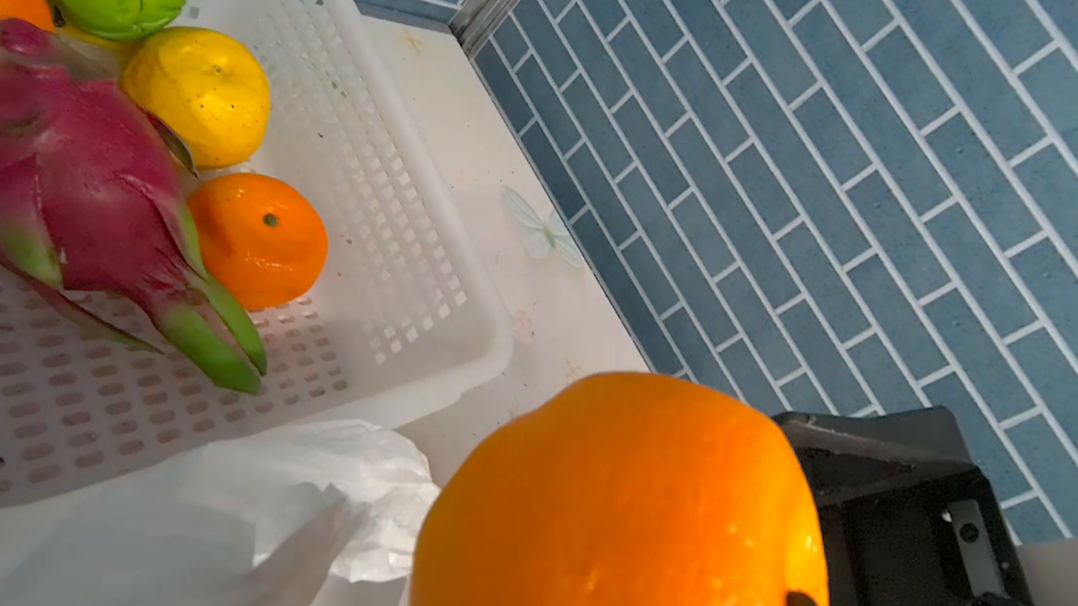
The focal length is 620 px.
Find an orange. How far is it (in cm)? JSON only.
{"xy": [612, 570], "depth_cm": 7.1}
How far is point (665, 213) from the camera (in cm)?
70.9
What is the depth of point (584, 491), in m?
0.076
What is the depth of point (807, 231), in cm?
63.6
